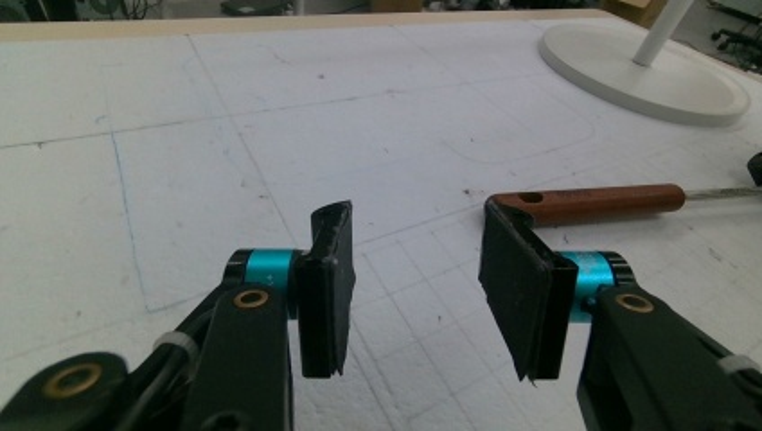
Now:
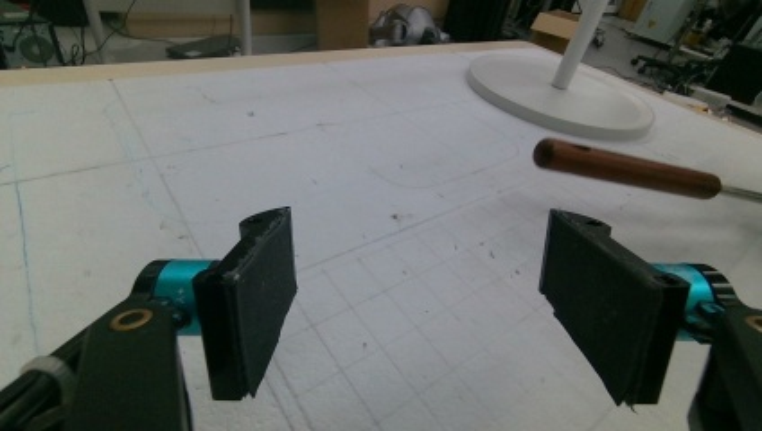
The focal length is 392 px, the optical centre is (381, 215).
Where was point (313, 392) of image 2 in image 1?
[391, 358]
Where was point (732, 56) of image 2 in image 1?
out of view
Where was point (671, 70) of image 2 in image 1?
[758, 48]
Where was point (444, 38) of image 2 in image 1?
[503, 3]
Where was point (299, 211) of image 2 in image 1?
[372, 178]
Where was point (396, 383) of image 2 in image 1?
[470, 358]
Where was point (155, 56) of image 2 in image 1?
[211, 11]
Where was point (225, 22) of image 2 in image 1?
out of view
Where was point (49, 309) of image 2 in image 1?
[149, 255]
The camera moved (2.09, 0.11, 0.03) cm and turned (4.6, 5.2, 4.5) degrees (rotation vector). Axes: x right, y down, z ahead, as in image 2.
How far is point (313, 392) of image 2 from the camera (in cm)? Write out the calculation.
Match in image 1: (391, 358)
Lens distortion: small
Without the rotation = (391, 358) rotated by (-4.6, -5.2, -4.5) degrees = (368, 395)
Parallax in x = 368 - 313 = 55 px
Pixels from centre = 368 - 381 = -13 px
Depth = (focal length * move right - pixels from centre * move ahead) / parallax = (392 * 2.09 - (-13) * 0.03) / 55 = (819.28 - (-0.39)) / 55 = 819.67 / 55 = 14.9 cm
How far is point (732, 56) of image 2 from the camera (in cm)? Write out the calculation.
Match in image 1: out of view, so can't triangulate
Estimated depth: about 265.4 cm
